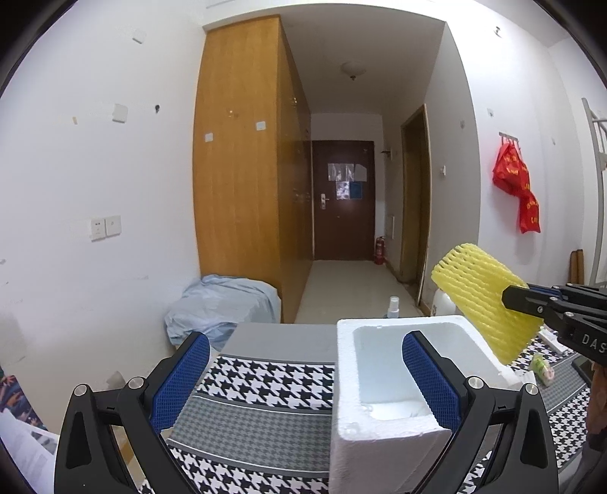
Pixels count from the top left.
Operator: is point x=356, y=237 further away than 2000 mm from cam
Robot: Yes
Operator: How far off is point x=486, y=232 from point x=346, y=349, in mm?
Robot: 1480
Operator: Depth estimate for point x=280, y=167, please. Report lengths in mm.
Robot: 1409
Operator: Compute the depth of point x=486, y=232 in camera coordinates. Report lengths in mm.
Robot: 1152
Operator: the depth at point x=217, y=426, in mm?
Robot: 275
